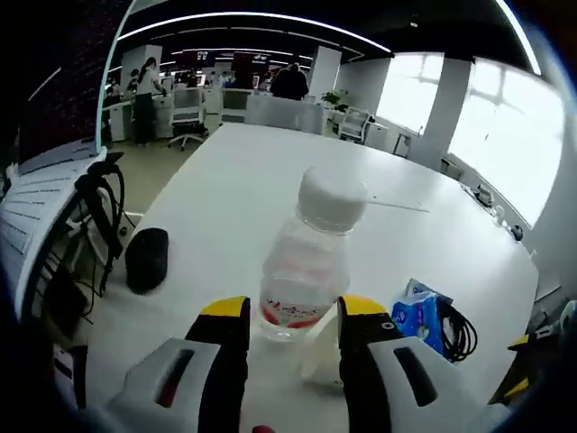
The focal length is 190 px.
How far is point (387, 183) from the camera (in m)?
0.59
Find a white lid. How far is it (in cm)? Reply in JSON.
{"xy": [334, 198], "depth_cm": 7.0}
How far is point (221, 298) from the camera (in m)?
0.19
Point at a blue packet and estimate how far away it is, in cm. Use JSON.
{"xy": [416, 316], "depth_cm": 18.0}
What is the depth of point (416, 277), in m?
0.28
